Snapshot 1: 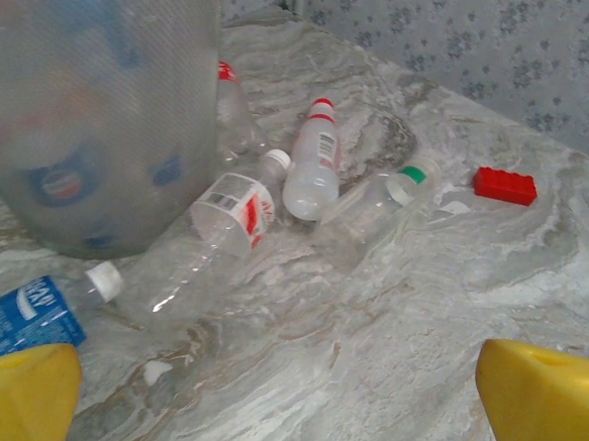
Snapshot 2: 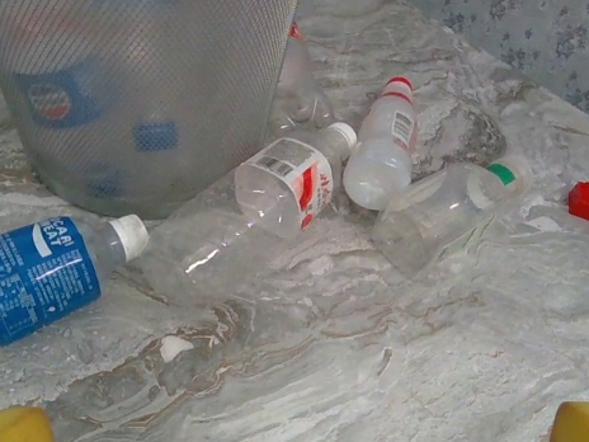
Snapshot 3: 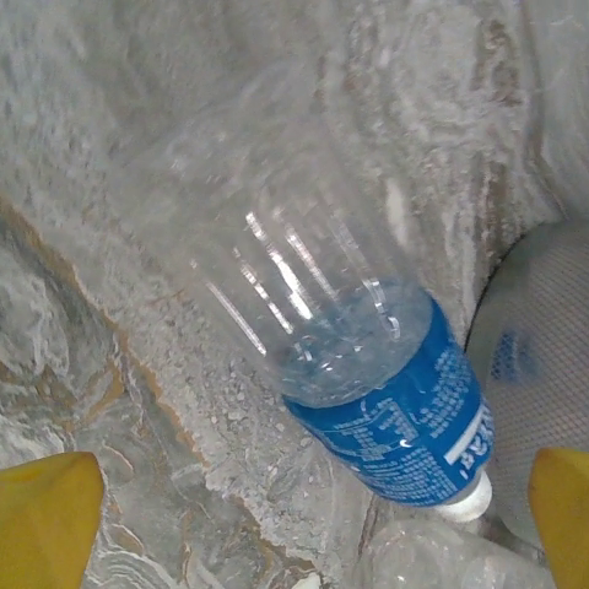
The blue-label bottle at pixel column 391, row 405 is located 2.8 inches from the end effector's fingertips.
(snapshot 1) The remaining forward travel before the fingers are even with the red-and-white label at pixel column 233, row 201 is 10.1 inches.
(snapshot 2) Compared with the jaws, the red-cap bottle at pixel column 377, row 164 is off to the right.
